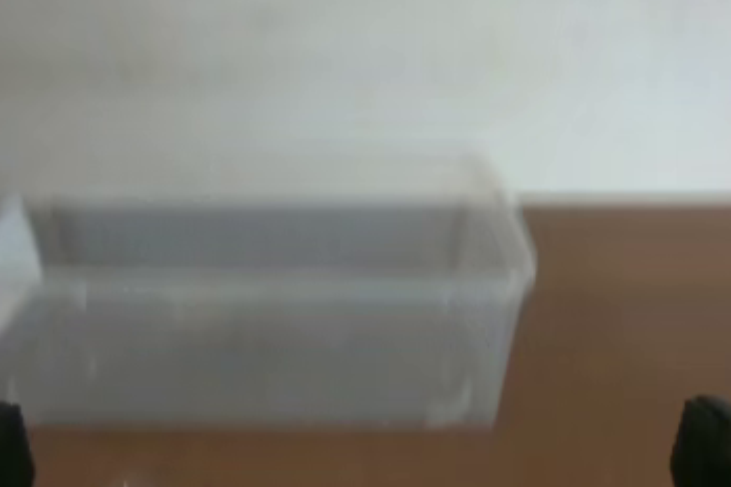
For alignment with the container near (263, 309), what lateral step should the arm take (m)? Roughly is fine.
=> left by 0.05 m
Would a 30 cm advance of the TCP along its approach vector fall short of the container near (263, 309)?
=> no
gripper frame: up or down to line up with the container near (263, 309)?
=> down
